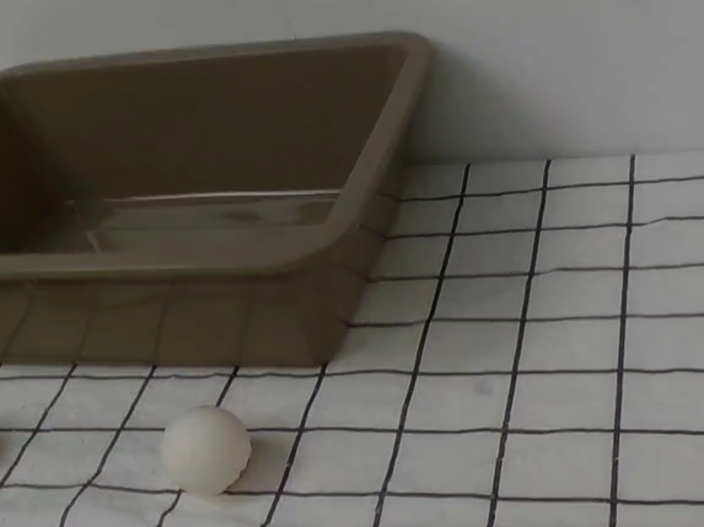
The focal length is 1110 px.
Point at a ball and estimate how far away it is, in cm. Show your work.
Location: (208, 437)
Opposite edges: (173, 480), (236, 417)
Span in pixels = sqrt((236 - 173)**2 + (480 - 417)**2) = 89 px
Actual span ~ 3.9 cm
Depth = focal length * actual span / span in pixels = 1110 * 3.9 / 89 = 48.6 cm
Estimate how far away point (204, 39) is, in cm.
68.6
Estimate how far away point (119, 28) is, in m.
0.696
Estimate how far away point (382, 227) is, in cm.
61.9
